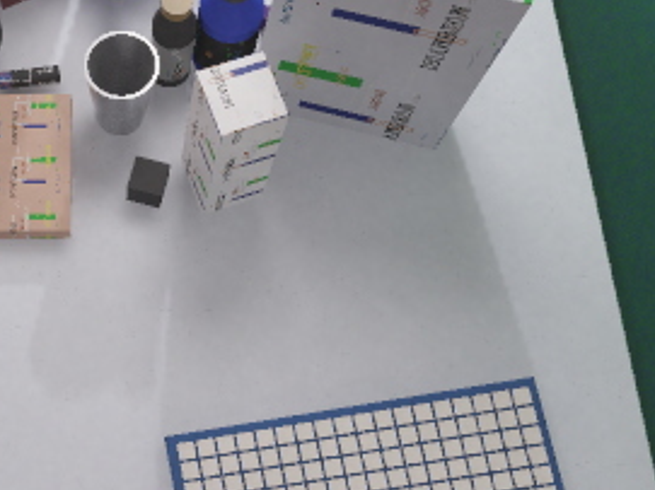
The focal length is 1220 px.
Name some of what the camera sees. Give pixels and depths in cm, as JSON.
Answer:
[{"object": "box", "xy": [8, 167], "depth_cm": 120.4}, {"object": "keyboard", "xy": [363, 474], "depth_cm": 117.8}]

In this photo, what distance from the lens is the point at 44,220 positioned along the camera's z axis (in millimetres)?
1193

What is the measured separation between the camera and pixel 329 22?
111.5 centimetres

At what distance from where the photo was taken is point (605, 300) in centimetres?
129.0

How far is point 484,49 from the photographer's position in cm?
111.4

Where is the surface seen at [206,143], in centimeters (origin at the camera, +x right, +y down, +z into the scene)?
(-10.9, -9.3, 112.4)

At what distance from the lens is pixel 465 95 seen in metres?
1.194

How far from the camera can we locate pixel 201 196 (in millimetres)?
1221

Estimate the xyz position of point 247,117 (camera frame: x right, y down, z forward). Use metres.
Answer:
(-0.069, -0.111, 1.071)

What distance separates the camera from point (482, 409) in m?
1.215

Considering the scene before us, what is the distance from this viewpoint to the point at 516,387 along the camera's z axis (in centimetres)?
123.1
